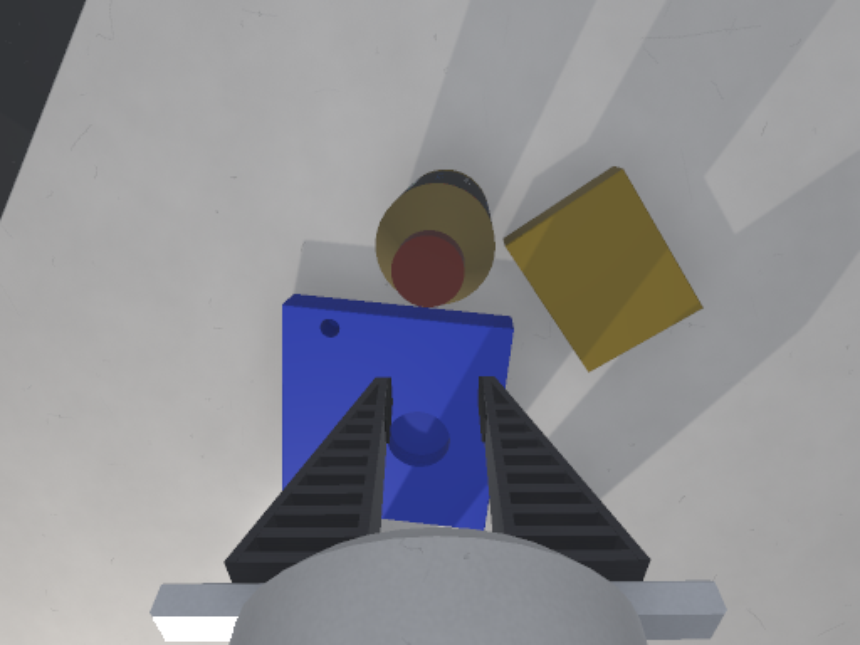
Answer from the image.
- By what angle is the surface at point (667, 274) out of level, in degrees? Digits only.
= 0
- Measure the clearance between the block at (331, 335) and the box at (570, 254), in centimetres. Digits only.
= 2.5
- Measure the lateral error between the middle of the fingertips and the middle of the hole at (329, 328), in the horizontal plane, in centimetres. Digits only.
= 10.6
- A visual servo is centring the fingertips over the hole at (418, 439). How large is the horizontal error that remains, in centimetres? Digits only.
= 15.0
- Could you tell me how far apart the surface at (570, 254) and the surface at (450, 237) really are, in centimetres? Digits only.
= 14.3
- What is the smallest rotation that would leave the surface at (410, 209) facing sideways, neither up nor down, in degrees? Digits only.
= 28
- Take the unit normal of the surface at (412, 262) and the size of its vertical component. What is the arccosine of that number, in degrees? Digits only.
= 0
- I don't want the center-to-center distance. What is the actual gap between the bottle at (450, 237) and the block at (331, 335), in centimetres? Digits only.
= 3.8
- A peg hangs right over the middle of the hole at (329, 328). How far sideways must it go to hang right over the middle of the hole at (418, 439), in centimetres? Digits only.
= 10.4
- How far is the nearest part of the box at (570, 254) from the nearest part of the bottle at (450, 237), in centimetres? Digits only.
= 1.3
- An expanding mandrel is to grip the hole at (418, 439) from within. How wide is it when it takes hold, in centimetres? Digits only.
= 4.6
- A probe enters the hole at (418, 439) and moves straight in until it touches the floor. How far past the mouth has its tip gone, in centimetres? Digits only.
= 1.6
